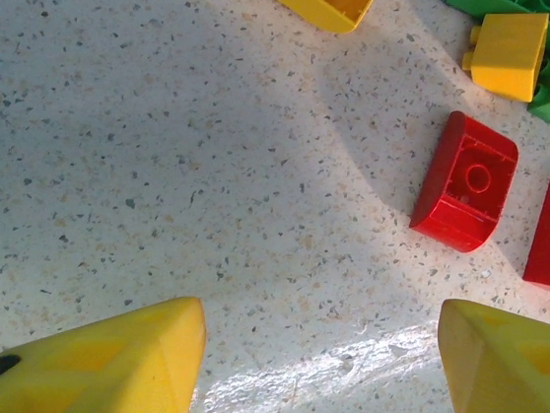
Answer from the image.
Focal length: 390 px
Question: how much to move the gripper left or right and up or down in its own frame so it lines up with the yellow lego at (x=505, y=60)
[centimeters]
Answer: It's 9 cm to the right and 4 cm up in the gripper's frame.

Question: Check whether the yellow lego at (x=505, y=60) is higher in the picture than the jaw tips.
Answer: Yes.

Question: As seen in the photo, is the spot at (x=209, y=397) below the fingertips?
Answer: Yes.

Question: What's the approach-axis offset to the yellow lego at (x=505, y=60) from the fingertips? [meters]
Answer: 0.12 m along the approach axis.

